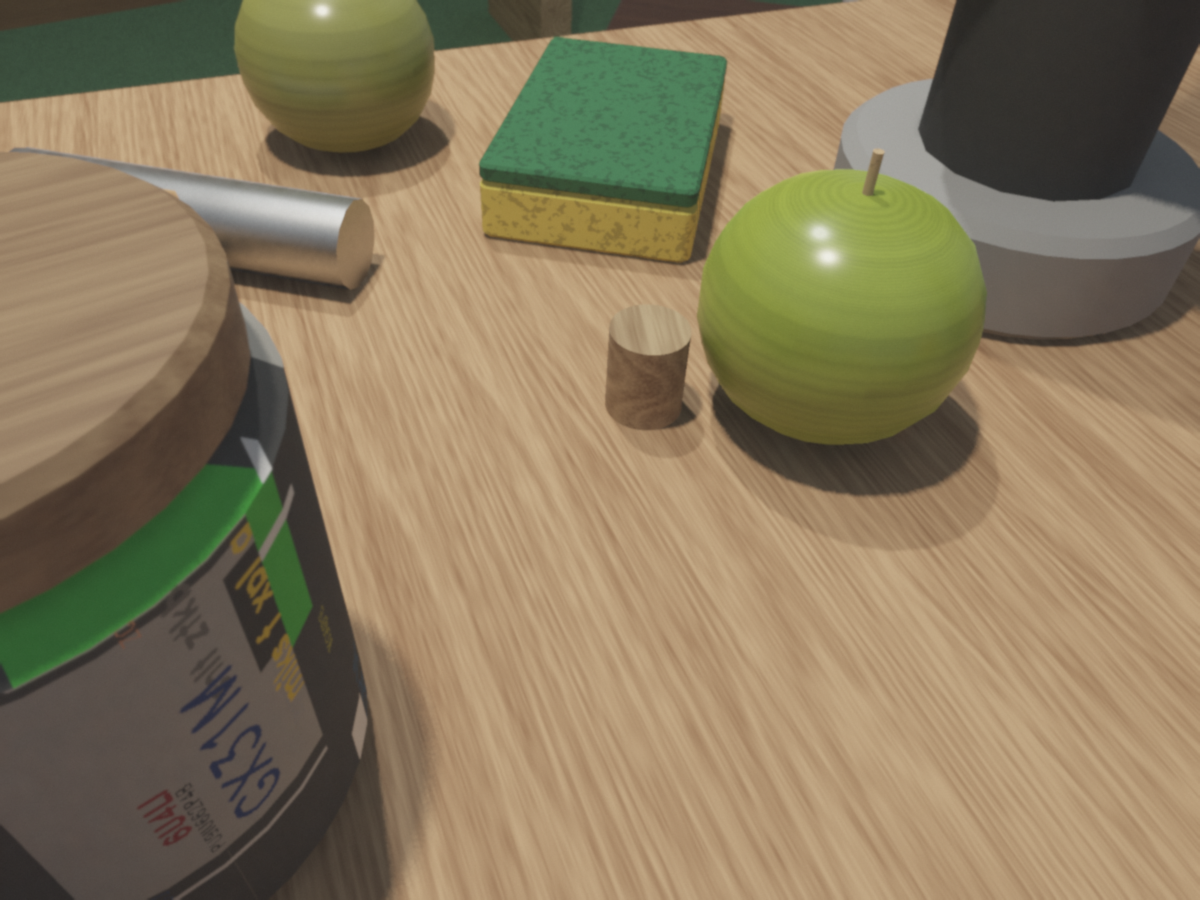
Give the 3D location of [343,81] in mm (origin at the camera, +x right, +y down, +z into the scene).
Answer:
(-84, -120, 302)

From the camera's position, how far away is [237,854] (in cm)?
13.8

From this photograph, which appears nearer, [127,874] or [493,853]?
[127,874]

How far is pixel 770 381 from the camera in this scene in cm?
21.2

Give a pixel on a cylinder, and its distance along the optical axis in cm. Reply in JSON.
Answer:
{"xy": [646, 366], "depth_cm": 22.9}

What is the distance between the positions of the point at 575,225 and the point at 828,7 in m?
0.262

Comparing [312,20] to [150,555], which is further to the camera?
[312,20]

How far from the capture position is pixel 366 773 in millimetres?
175

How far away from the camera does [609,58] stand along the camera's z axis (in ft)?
1.142

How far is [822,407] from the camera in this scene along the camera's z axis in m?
0.210

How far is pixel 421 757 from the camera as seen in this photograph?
0.582ft

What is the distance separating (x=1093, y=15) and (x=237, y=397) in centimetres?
23.2

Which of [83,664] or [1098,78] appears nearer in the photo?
[83,664]

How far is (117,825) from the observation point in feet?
0.380

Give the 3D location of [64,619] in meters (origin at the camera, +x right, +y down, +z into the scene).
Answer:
(-0.055, 0.018, 0.096)

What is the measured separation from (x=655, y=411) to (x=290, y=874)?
0.442ft

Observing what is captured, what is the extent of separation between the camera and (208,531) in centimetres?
10.7

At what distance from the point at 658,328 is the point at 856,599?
8.1cm
